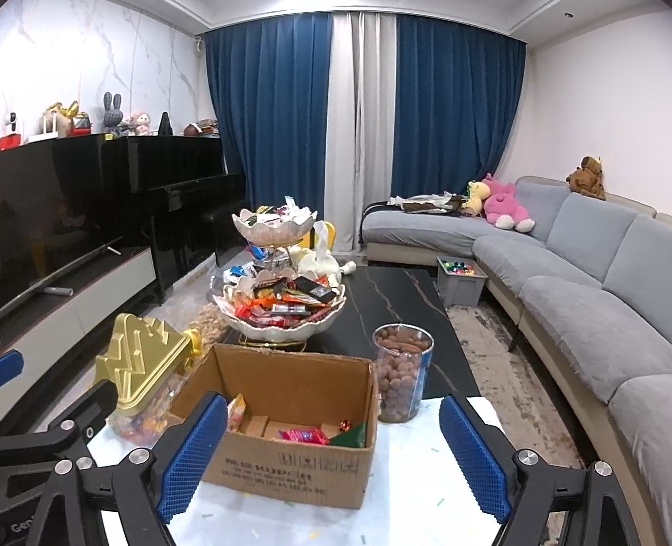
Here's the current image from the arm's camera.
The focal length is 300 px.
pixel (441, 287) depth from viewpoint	1790mm
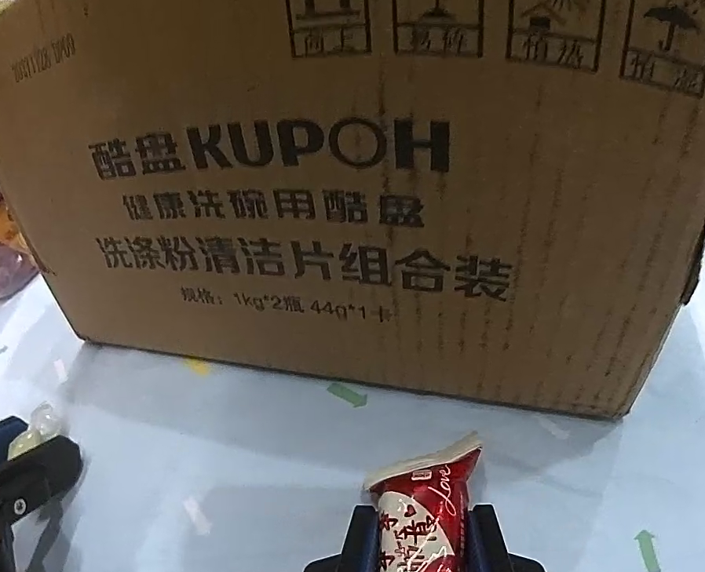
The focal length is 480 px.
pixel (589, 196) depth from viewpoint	93mm
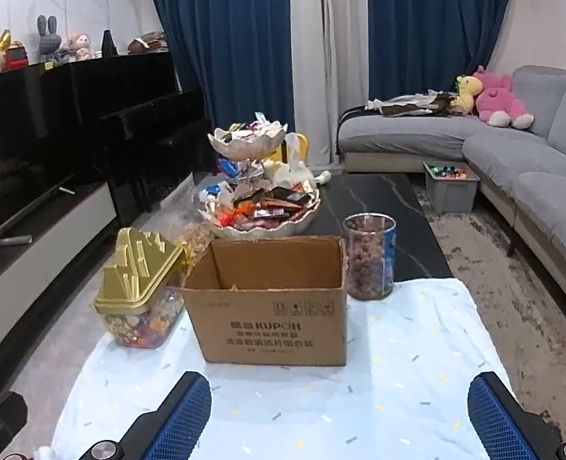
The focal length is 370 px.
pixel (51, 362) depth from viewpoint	1189mm
